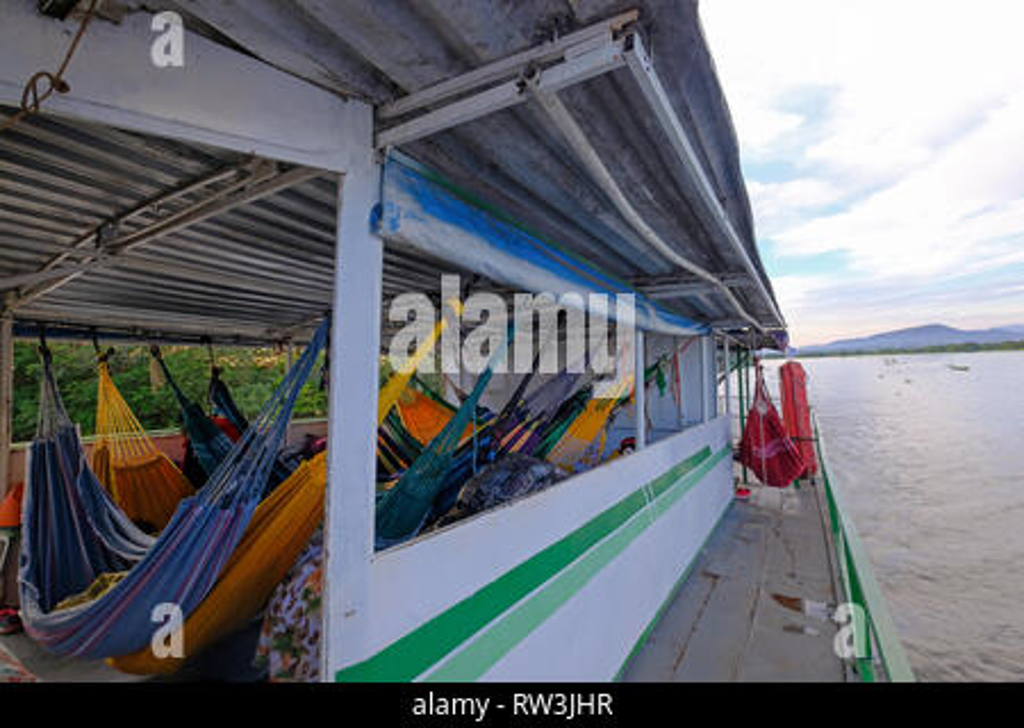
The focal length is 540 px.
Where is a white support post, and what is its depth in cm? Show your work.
Location: (353, 417)
Edges: (331, 676), (367, 144)
Span in pixels = √((367 − 331)² + (676 − 144)²) = 533 px
Actual span ≈ 198.2 cm
Depth = focal length × actual span ÷ span in pixels = 540 × 198.2 ÷ 533 = 200.8 cm
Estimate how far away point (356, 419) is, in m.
2.011
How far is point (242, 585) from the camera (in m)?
2.766
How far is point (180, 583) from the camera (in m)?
2.520
